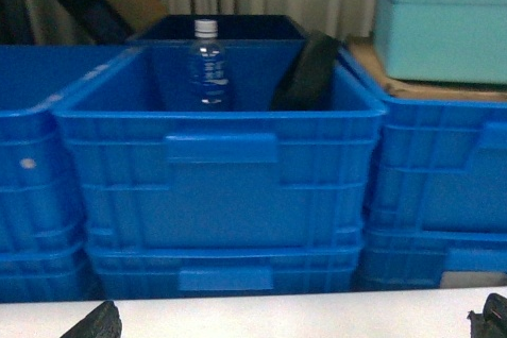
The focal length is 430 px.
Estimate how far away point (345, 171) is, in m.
0.432
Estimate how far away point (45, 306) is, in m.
0.467
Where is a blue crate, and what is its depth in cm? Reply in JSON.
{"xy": [174, 178], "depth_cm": 42.5}
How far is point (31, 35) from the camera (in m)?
1.002
